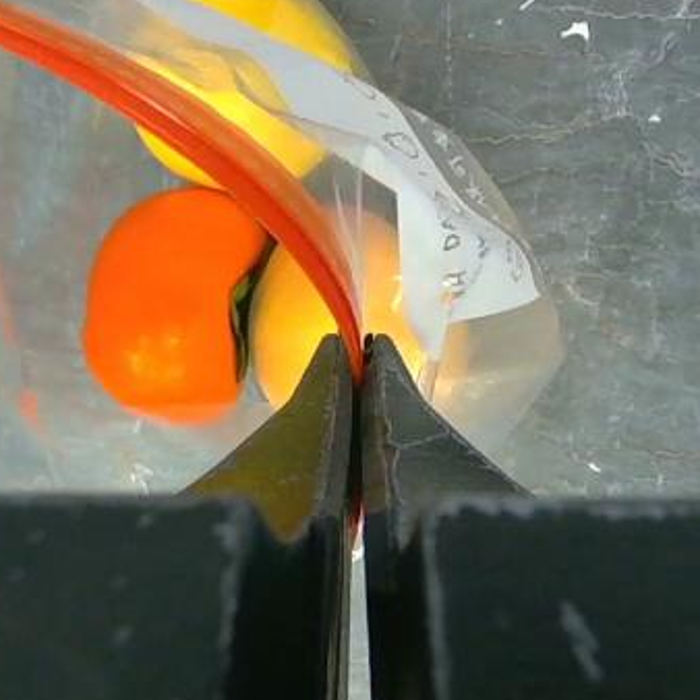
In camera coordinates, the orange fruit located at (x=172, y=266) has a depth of 29.0 cm.
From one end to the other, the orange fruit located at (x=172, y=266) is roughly 8.4 cm.
